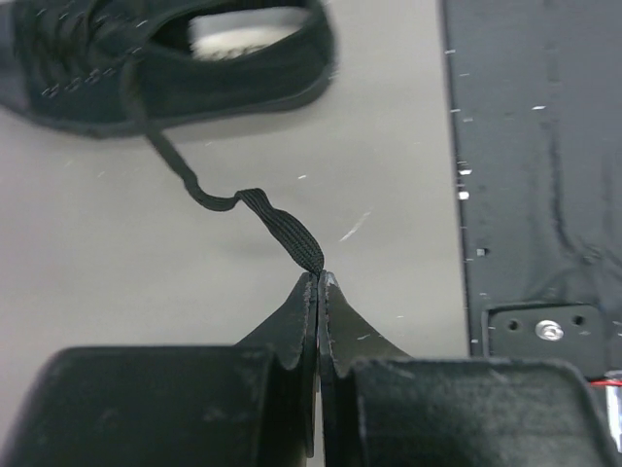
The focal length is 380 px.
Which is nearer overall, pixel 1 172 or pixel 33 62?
pixel 33 62

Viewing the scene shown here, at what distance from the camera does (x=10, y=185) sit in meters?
0.295

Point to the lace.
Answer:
[272,215]

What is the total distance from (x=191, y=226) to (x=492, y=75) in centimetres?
22.9

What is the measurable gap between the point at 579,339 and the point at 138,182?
326 mm

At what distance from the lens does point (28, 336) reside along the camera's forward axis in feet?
1.008

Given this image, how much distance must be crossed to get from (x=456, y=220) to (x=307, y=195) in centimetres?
10.3

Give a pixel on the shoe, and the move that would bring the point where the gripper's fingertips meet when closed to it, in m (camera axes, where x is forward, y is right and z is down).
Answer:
(165, 69), offset (0.060, -0.084, -0.110)

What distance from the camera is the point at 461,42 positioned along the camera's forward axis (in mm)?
242

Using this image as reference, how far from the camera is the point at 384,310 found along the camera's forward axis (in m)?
0.269

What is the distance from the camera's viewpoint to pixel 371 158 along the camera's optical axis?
0.259 metres

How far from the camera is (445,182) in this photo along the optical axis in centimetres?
25.4

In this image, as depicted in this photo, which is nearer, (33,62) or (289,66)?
(289,66)

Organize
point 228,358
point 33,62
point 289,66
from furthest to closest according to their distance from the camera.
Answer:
point 33,62 > point 289,66 > point 228,358

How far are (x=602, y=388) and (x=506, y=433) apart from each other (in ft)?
0.951

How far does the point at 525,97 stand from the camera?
23.8 centimetres

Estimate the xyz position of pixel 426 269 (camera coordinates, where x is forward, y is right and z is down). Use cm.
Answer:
(26.2, 7.6, 2.5)

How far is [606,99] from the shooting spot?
0.757 feet

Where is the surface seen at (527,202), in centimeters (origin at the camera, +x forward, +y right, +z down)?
(24.5, 13.8, -2.0)
